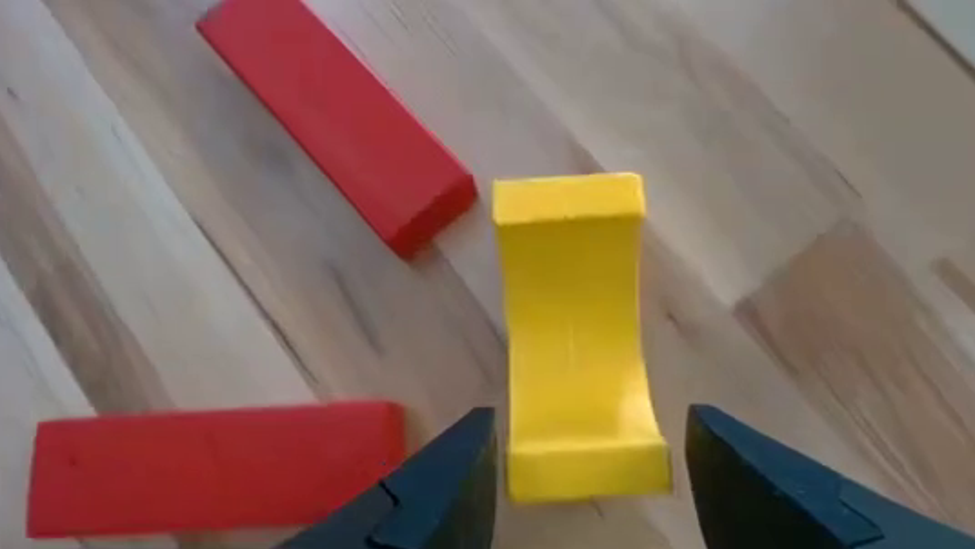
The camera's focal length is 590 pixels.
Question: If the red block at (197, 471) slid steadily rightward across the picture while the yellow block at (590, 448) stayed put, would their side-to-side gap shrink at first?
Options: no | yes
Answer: yes

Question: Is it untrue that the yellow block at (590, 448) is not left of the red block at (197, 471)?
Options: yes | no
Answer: no

